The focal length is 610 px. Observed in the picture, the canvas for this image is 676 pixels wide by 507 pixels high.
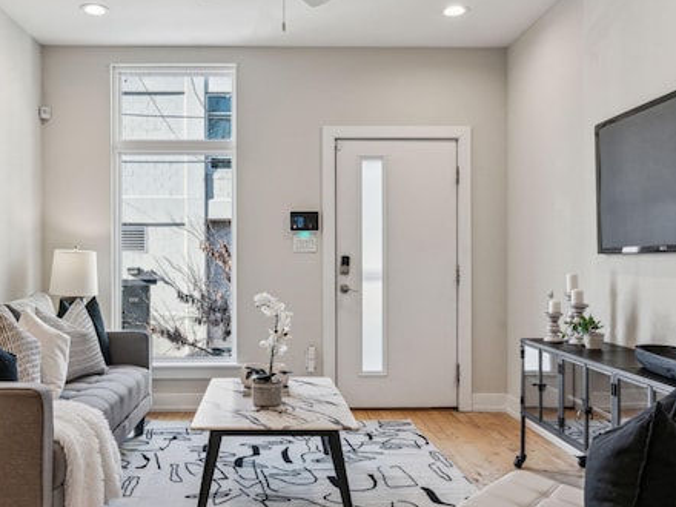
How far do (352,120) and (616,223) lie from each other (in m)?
2.14

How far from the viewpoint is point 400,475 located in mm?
3197

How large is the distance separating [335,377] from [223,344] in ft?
2.98

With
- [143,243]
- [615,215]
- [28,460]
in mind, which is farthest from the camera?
[143,243]

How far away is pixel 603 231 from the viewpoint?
3.39 metres

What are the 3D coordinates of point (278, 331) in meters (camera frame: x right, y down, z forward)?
(-0.29, 0.38, 2.94)

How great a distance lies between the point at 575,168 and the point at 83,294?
321cm

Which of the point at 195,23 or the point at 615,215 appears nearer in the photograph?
the point at 615,215

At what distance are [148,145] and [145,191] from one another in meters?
0.36

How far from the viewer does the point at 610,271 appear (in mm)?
3403

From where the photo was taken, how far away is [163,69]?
4.60 m

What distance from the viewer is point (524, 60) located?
4531 millimetres

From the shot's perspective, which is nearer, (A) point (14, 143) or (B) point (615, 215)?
(B) point (615, 215)

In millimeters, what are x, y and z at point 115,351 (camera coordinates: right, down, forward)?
(-1437, 631, 3795)

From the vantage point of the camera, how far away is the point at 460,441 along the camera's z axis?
3.91 metres

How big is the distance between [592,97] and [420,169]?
55.8 inches

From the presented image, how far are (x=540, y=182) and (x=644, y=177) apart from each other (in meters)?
1.25

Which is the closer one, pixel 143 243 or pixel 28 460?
pixel 28 460

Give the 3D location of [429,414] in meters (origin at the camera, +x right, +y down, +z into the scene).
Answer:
(0.68, 1.21, 4.63)

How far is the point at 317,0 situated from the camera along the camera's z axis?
3001mm

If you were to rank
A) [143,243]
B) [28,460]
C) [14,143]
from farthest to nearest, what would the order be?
[143,243] > [14,143] > [28,460]

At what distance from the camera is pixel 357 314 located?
4.69m

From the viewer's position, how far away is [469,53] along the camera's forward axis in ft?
15.8
